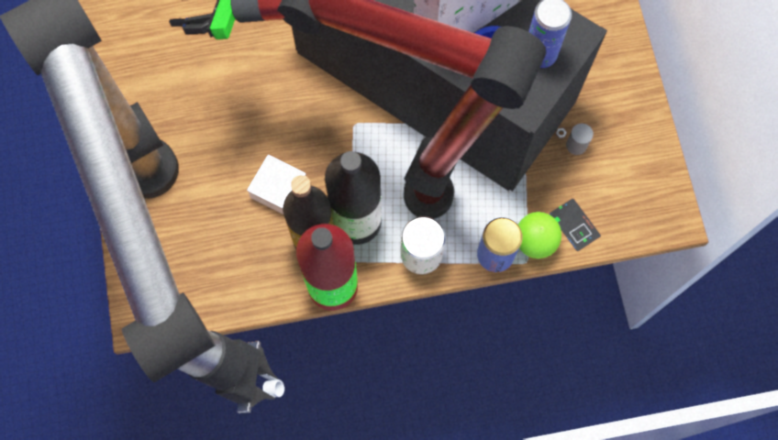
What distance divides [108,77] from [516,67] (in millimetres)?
584

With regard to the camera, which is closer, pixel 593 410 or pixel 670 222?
pixel 670 222

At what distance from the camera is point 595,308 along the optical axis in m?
2.595

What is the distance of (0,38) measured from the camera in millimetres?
2815

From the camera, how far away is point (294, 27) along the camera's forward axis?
148.9 cm

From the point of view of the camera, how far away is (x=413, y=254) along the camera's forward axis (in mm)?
1674

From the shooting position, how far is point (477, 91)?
1.239 m

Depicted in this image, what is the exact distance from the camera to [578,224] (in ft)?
5.923

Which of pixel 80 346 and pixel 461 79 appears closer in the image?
pixel 461 79

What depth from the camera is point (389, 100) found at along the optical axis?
180.8 centimetres

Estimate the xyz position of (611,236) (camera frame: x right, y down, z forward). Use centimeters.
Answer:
(39.5, 2.9, 180.0)

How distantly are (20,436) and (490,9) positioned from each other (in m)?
1.660

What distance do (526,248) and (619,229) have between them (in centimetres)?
19.1

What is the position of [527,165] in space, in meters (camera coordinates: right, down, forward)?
(0.244, -0.096, 1.779)

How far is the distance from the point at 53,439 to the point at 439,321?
3.286 ft

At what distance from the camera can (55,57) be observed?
1.223 m

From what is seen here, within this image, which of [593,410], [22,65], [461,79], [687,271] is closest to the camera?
[461,79]
